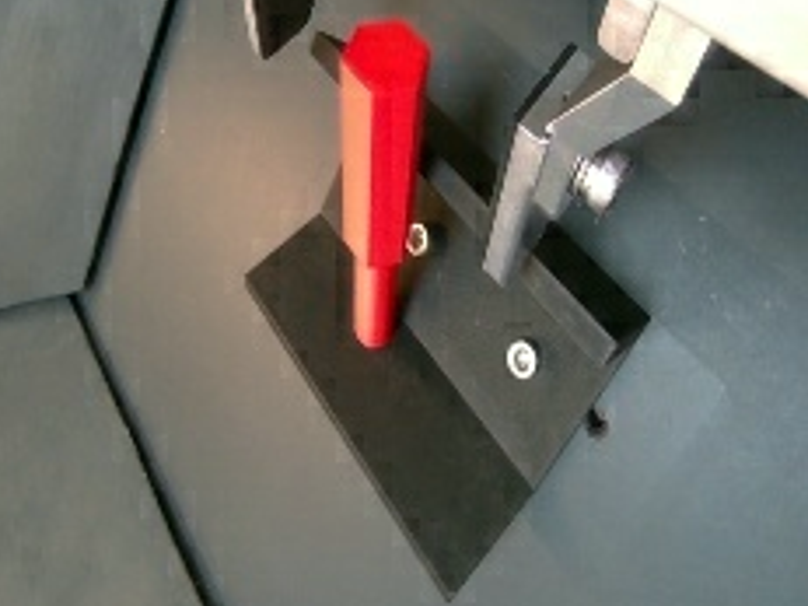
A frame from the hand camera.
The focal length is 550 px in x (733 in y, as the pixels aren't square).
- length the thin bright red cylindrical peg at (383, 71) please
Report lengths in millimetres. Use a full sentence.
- Along its longest axis, the thin bright red cylindrical peg at (383, 71) measures 97 mm.
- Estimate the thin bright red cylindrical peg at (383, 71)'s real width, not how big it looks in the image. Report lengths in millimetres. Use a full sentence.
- The estimated width of the thin bright red cylindrical peg at (383, 71) is 20 mm.
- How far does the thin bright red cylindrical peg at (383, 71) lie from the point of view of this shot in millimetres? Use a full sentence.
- The thin bright red cylindrical peg at (383, 71) is at a depth of 131 mm.
